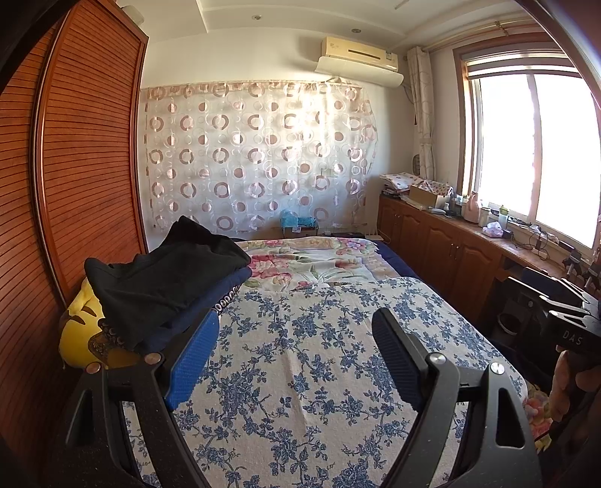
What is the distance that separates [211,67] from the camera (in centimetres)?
148.2

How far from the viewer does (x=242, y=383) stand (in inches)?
11.51

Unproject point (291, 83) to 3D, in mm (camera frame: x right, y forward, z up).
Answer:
(-37, 1691, 1531)

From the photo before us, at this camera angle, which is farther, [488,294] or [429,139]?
[429,139]

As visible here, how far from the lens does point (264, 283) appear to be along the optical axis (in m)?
1.075

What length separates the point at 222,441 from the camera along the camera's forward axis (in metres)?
0.200

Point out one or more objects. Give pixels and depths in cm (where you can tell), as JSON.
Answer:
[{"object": "blue-flowered bedsheet", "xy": [308, 375], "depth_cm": 31.1}, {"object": "circle-patterned curtain", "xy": [255, 161], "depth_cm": 193.2}, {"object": "slatted wooden wardrobe", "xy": [75, 180]}]

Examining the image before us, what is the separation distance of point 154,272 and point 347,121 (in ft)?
7.043

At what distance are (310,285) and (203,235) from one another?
0.721 m

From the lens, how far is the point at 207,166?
1861 mm

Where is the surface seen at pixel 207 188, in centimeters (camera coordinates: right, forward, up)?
(-79.4, 193.6, 58.5)

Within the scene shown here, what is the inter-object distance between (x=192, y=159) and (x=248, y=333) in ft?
6.280

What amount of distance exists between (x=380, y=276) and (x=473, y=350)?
2.771ft

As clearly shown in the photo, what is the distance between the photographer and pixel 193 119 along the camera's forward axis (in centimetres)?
165.8

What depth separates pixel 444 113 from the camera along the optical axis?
1.521 metres

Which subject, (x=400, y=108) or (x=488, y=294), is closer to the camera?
(x=488, y=294)

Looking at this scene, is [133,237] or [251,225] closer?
[133,237]

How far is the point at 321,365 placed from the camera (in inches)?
13.03
